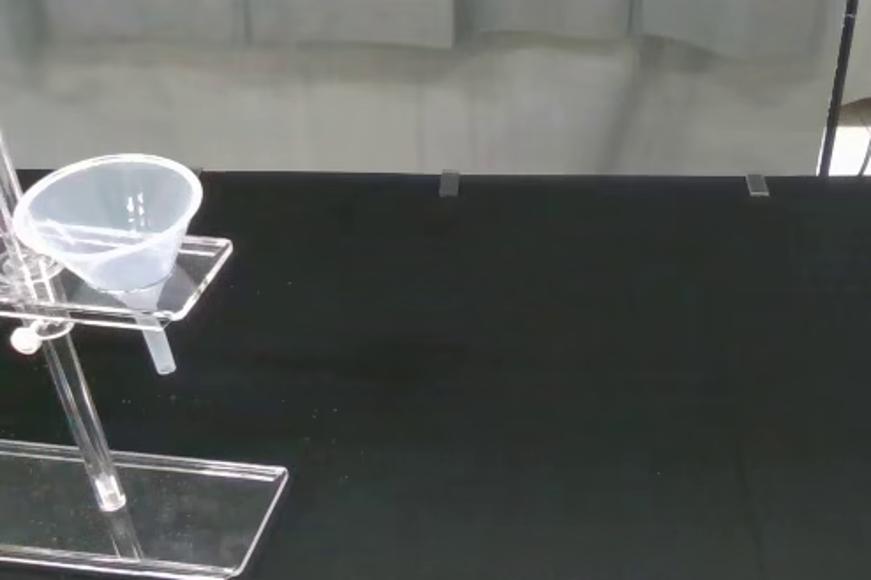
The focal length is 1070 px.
Would shoving the funnel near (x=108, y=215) leftward bring it closer to the middle of the picture? Answer: No
Looking at this photo's reflection in a mirror, which side of the picture is the funnel on, right or left? Answer: Right
Is a small leftward camera yaw a good way to centre the base plate near (x=194, y=519)? Answer: Yes
